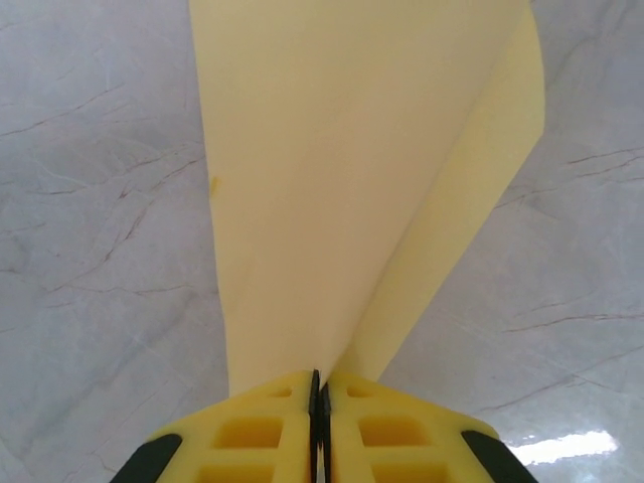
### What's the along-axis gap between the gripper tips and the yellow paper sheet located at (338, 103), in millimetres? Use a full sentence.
Along the tool axis, the yellow paper sheet located at (338, 103) sits beyond the tool tip by 51 mm.

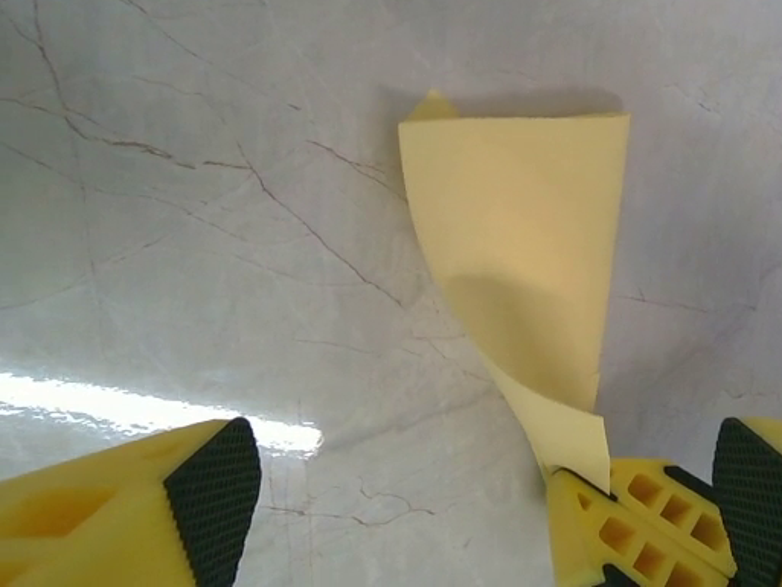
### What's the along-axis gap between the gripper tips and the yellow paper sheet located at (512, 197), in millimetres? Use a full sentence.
Along the tool axis, the yellow paper sheet located at (512, 197) sits beyond the tool tip by 97 mm.

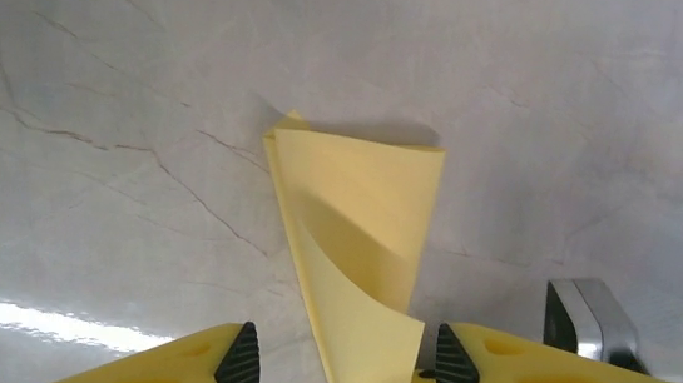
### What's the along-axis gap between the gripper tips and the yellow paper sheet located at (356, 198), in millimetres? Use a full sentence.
Along the tool axis, the yellow paper sheet located at (356, 198) sits beyond the tool tip by 101 mm.

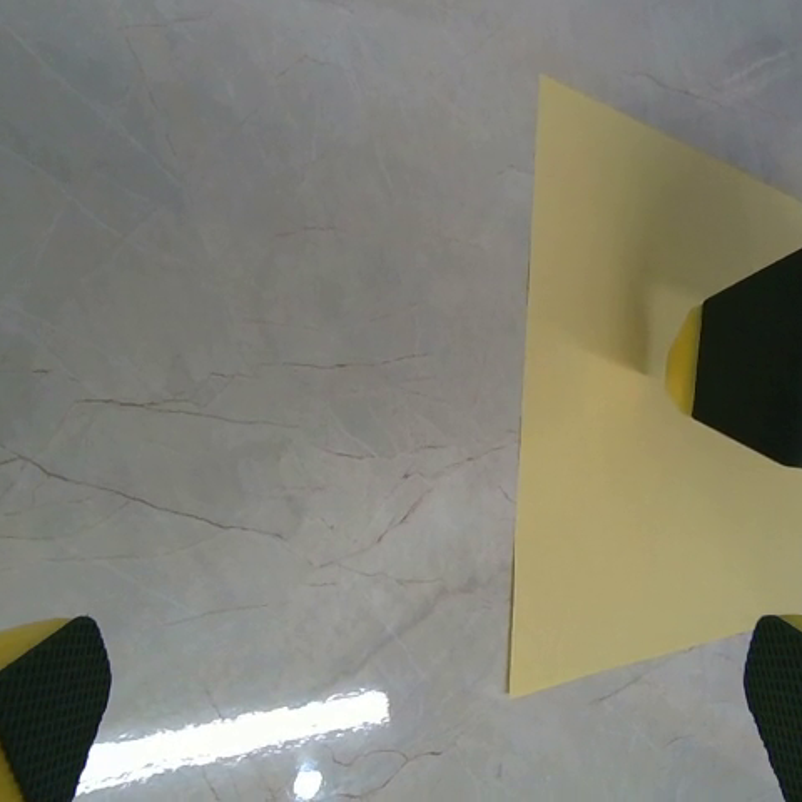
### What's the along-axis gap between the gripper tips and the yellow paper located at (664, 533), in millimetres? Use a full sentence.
Along the tool axis, the yellow paper located at (664, 533) sits beyond the tool tip by 134 mm.

